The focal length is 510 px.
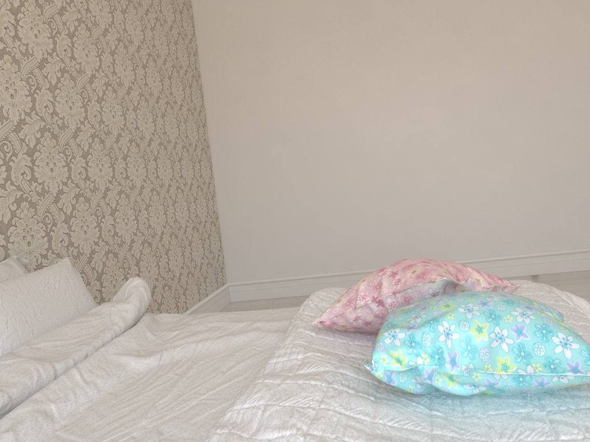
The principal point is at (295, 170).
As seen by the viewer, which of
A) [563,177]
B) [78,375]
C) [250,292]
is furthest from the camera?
[250,292]

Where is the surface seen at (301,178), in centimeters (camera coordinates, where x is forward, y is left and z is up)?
(401, -5, -7)

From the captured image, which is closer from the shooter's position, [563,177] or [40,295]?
[40,295]

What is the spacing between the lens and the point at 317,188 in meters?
3.98

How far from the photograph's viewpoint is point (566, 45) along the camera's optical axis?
12.0ft

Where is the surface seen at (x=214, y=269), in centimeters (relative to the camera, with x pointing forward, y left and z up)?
(387, 61, -76)

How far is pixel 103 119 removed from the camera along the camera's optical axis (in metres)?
2.61

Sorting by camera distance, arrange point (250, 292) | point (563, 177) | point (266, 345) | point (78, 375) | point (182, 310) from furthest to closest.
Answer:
point (250, 292)
point (563, 177)
point (182, 310)
point (266, 345)
point (78, 375)

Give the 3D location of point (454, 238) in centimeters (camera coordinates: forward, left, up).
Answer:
(380, -119, -51)

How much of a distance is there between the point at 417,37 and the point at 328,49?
68 cm

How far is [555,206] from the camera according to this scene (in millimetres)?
3670

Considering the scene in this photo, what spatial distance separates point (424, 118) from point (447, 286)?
2947 mm

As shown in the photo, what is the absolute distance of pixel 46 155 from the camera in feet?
6.99

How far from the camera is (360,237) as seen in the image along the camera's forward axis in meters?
3.92

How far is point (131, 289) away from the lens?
166 centimetres

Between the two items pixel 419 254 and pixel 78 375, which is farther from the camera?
pixel 419 254

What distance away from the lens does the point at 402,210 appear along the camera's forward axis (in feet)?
12.7

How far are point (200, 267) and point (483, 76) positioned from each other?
98.0 inches

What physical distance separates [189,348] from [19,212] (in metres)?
1.03

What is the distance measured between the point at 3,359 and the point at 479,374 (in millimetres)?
1022

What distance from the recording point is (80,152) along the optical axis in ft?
7.78

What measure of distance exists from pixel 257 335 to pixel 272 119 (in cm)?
283
